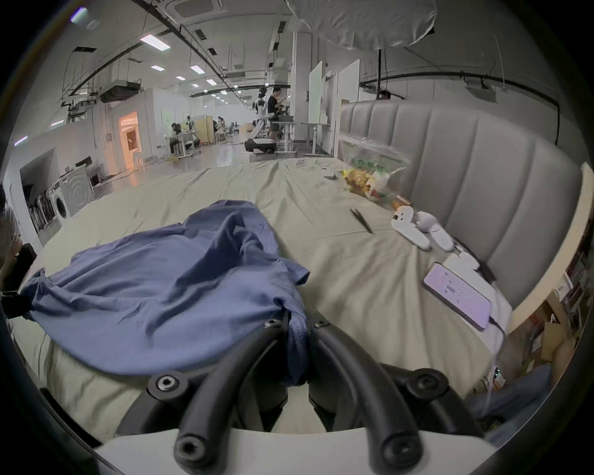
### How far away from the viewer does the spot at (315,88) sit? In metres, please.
3.086 metres.

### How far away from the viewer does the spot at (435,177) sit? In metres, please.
0.387 metres.

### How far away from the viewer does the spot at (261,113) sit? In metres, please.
3.121 metres.

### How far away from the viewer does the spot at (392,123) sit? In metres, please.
0.493 metres.

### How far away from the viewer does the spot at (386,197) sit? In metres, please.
0.470 metres.

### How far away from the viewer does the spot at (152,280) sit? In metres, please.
0.217 metres.

